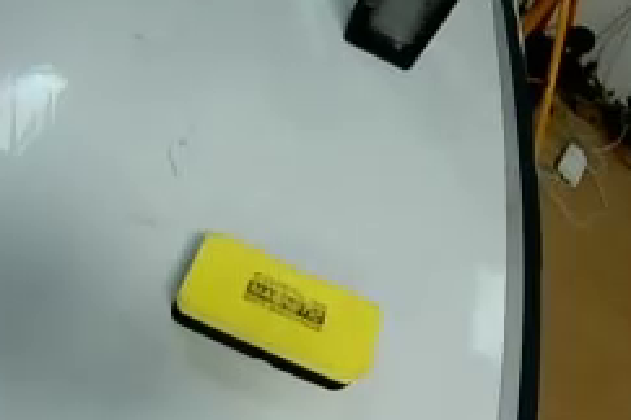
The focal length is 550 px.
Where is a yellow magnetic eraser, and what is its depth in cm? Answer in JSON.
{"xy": [245, 299], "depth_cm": 28.9}
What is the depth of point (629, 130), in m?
2.232
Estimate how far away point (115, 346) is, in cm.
27.7
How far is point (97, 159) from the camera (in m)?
0.333
